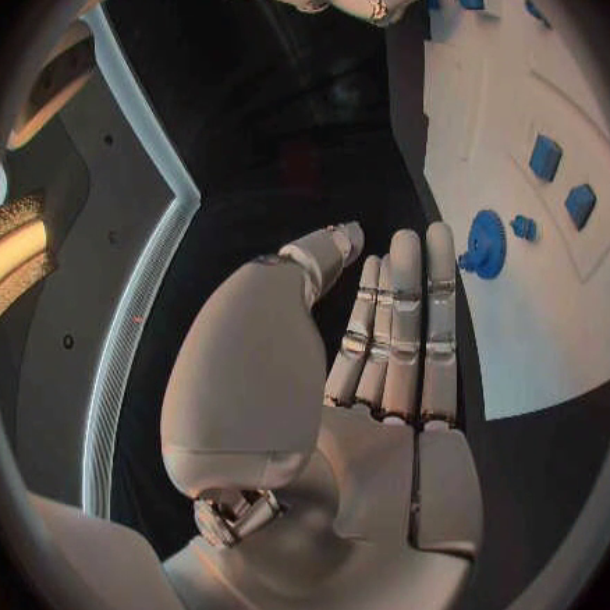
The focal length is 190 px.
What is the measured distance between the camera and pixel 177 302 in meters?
1.03

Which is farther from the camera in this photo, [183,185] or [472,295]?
[183,185]

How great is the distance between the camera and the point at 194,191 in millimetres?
1356

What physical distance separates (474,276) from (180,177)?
1855mm

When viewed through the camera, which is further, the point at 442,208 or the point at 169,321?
the point at 169,321

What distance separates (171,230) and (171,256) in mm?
170

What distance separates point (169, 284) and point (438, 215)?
4.873 feet

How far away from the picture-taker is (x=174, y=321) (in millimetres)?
990

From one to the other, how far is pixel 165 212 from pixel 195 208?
0.26m

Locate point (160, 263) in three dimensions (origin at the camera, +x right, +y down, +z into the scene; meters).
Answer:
(-1.098, -0.238, 1.193)

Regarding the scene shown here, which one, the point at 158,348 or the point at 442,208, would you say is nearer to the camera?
the point at 442,208

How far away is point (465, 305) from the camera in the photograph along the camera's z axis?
22.5 centimetres

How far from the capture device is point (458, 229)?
212 millimetres

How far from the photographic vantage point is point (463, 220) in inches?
7.70

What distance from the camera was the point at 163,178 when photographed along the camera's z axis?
3.851 ft

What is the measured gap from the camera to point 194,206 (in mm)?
1368

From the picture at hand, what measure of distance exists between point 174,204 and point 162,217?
137mm

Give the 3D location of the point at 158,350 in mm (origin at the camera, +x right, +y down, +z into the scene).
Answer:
(-927, 236, 983)

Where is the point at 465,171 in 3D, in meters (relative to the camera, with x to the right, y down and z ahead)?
(0.204, -0.134, 0.163)

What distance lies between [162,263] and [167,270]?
0.06 meters

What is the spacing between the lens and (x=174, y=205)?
4.089ft
